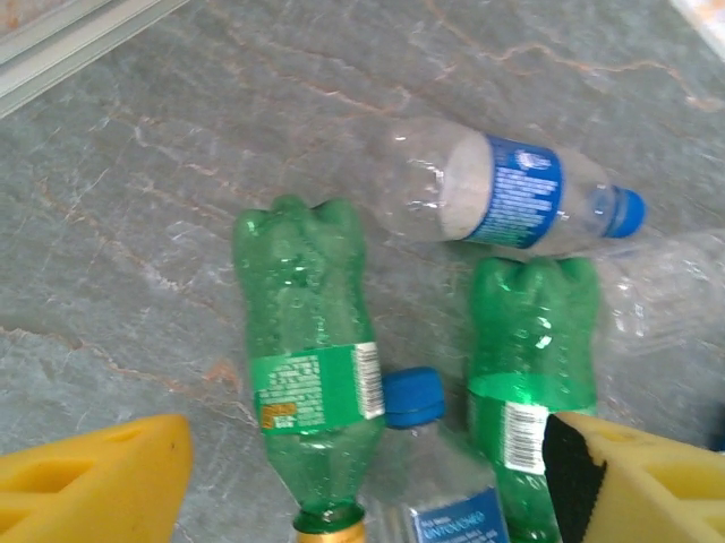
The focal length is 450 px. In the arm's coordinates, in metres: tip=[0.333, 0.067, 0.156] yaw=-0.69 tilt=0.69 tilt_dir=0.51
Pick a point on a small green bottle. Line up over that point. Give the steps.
Small green bottle: at (298, 255)
Where the gripper would land: (303, 399)
Gap right in the picture ≈ -0.002 m
Gap up in the picture ≈ 0.059 m
Picture right, in the arm's axes = (cos(yaw), sin(yaw)) = (cos(-0.69), sin(-0.69)) = (0.771, -0.637)
Picture up, in the arm's axes = (-sin(yaw), cos(yaw)) = (0.637, 0.771)
Move = gap right × picture right + gap up × picture up = -0.002 × (0.771, -0.637) + 0.059 × (0.637, 0.771) = (0.036, 0.047) m
Goal = tip + move = (0.333, 0.067) + (0.036, 0.047) = (0.369, 0.114) m
Distance to move = √(0.036² + 0.047²) = 0.059 m
Lined up before moving (within 0.02 m)? 0.059 ≥ 0.02, so no
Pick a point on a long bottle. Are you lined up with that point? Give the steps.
Long bottle: at (451, 181)
Where the gripper would land: (303, 399)
Gap right in the picture ≈ 0.071 m
Gap up in the picture ≈ 0.099 m
Picture right, in the arm's axes = (cos(yaw), sin(yaw)) = (cos(-0.69), sin(-0.69)) = (0.771, -0.637)
Picture up, in the arm's axes = (-sin(yaw), cos(yaw)) = (0.637, 0.771)
Move = gap right × picture right + gap up × picture up = 0.071 × (0.771, -0.637) + 0.099 × (0.637, 0.771) = (0.118, 0.031) m
Goal = tip + move = (0.333, 0.067) + (0.118, 0.031) = (0.451, 0.098) m
Distance to move = √(0.118² + 0.031²) = 0.122 m
Lined up (within 0.02 m)? 0.122 ≥ 0.02, so no
